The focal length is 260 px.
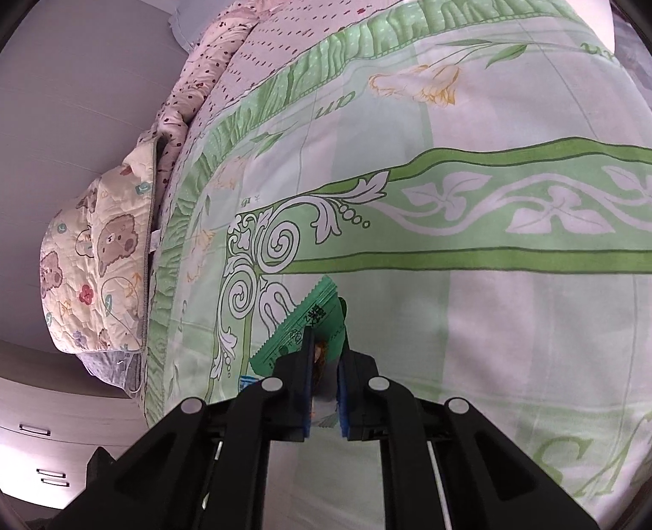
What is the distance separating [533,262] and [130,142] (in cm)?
202.6

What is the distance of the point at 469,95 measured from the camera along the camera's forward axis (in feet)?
0.557

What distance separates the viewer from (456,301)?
0.160 meters

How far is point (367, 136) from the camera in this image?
0.247m

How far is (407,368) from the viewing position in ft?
0.567

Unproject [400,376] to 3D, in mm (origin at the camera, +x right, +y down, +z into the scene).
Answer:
(55, 82, 174)

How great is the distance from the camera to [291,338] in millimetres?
122

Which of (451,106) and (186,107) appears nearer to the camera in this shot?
(451,106)

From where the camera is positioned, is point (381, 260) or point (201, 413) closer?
point (201, 413)

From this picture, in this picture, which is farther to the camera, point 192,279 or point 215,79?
point 215,79

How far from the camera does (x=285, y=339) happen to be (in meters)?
0.125

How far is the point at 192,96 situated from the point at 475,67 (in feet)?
3.620

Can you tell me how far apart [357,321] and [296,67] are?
489mm

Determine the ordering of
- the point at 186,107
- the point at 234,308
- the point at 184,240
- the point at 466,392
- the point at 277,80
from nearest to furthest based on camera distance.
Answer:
1. the point at 466,392
2. the point at 234,308
3. the point at 277,80
4. the point at 184,240
5. the point at 186,107

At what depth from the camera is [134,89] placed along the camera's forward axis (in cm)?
116.2

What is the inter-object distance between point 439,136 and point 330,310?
173 millimetres

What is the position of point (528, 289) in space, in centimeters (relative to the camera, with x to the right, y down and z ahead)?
(12.5, 1.5, 12.5)

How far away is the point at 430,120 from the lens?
7.65 inches

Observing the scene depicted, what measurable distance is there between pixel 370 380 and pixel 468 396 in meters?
0.108

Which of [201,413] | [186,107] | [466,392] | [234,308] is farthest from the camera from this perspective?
[186,107]

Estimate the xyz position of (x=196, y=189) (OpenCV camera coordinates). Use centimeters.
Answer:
(-31.0, -18.1, 55.4)

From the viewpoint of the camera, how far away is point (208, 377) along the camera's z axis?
1.139 feet

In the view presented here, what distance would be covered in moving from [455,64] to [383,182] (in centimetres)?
16.0
